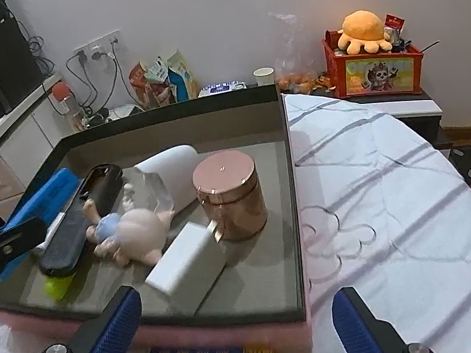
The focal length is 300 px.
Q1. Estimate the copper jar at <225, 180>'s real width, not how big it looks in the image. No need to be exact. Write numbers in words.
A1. Four centimetres.

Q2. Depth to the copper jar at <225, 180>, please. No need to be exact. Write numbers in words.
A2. Twenty centimetres.

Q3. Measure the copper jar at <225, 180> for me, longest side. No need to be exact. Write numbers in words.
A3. Seven centimetres.

